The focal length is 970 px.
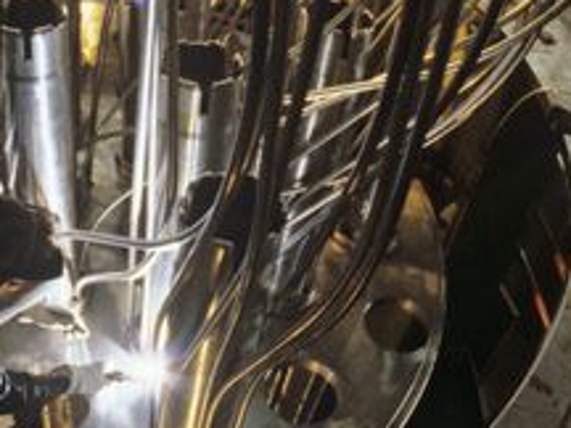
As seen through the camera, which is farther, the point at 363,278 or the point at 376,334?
the point at 376,334

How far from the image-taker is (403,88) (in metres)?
1.80

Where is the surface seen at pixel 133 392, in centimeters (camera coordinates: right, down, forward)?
(-52, 61, 333)

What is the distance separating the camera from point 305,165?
349 centimetres

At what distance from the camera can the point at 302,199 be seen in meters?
3.11

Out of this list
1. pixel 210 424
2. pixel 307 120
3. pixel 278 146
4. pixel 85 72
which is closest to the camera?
pixel 278 146

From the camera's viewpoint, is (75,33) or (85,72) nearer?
(75,33)

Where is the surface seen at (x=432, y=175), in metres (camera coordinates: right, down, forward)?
(0.76, -0.21, 5.28)

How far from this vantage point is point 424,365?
351cm

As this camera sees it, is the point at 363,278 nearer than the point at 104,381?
Yes

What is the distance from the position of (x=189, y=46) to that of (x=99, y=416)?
1280 mm

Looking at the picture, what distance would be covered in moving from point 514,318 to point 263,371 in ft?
8.95

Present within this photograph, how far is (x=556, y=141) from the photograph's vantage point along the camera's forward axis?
420cm

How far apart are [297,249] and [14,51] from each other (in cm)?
117

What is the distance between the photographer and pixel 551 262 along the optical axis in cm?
441

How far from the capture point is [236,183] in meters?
2.10

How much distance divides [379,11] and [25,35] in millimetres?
1784

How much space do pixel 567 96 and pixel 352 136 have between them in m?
1.14

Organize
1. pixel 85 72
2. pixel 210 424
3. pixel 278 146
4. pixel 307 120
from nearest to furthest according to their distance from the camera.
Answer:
pixel 278 146, pixel 210 424, pixel 307 120, pixel 85 72

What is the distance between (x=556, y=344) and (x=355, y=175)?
1557 millimetres

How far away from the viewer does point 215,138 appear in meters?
3.07

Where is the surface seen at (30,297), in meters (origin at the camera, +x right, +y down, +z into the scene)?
(-0.81, 0.27, 3.02)

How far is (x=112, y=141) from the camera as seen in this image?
430 centimetres
